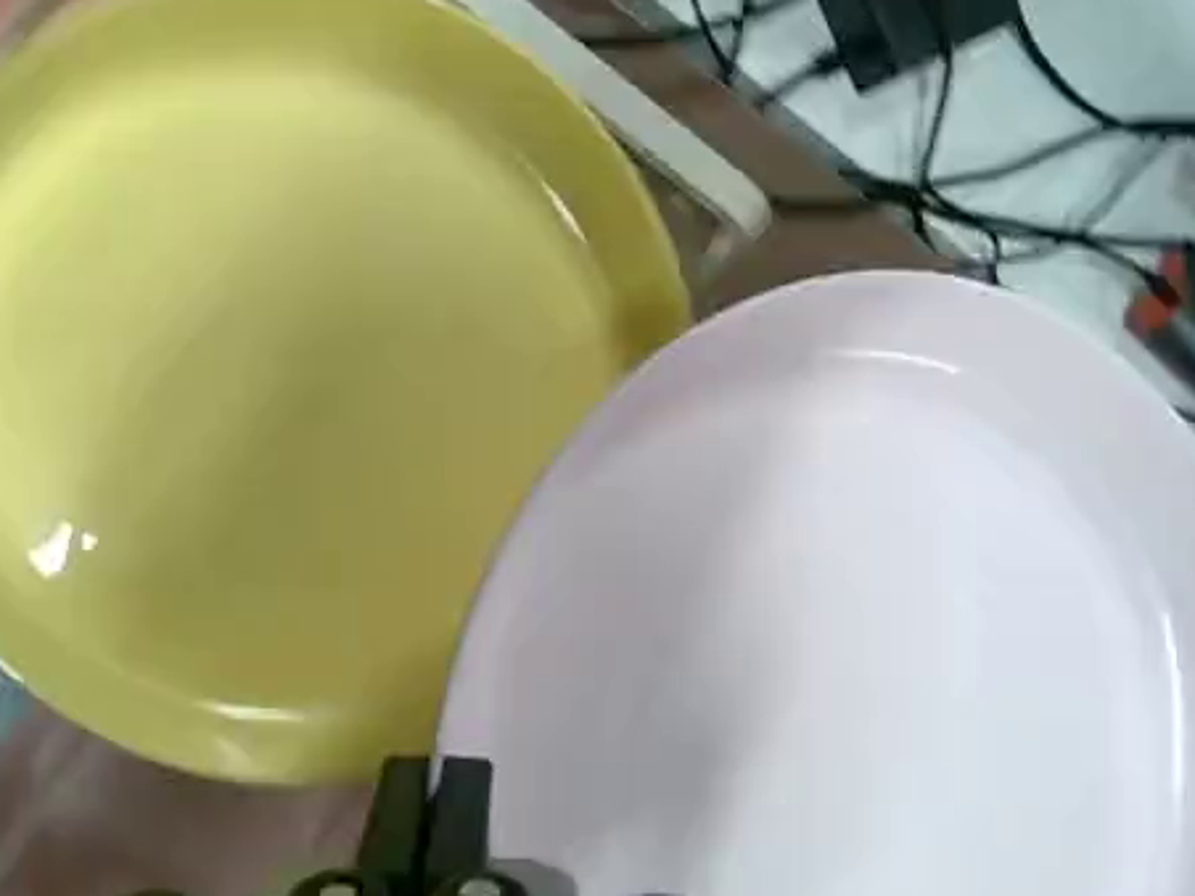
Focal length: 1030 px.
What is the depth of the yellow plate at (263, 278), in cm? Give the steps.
Physical size: about 17.6 cm
Opposite edges: (34, 689), (448, 7)
Size in pixels = sqrt((448 - 34)^2 + (689 - 7)^2) = 798 px
Distance from the camera = focal length * physical size / size in pixels = 1030 * 17.6 / 798 = 22.7 cm
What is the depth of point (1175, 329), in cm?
54.9
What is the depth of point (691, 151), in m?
0.260
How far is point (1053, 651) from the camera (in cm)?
22.4
